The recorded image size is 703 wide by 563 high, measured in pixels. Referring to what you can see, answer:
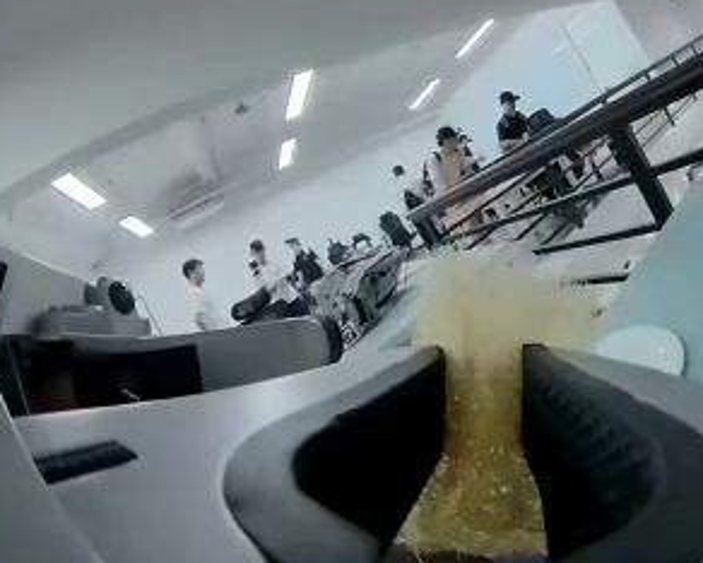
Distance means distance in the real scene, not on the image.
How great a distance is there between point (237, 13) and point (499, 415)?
2.672 metres

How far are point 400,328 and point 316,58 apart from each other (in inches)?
75.63

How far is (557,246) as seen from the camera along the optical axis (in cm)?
130.3

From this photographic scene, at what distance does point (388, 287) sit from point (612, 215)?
2501 millimetres

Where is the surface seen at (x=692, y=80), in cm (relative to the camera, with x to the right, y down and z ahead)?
(75.4, -42.3, 49.3)

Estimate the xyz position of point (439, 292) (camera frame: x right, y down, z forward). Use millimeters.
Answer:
(27, 4, 116)

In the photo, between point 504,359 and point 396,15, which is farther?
point 396,15

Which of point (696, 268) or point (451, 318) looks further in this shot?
point (696, 268)

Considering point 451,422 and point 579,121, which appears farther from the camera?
point 579,121

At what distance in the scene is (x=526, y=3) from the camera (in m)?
2.594

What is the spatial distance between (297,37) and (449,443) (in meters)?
2.624

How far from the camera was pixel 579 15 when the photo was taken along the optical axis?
3.507 m

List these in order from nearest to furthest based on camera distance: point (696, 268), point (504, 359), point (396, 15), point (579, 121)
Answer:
point (504, 359) → point (696, 268) → point (579, 121) → point (396, 15)

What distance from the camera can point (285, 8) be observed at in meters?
2.082

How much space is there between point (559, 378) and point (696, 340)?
41.0 cm

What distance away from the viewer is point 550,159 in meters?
1.069

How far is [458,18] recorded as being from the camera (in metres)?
2.421

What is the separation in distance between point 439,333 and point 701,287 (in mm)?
504

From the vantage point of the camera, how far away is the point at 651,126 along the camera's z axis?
10.330ft

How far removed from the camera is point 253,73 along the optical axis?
2089mm

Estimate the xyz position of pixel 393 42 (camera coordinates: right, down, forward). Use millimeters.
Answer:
(212, -1735, 2324)

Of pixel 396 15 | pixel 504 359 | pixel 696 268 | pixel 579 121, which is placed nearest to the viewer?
pixel 504 359

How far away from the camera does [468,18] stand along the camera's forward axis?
96.62 inches
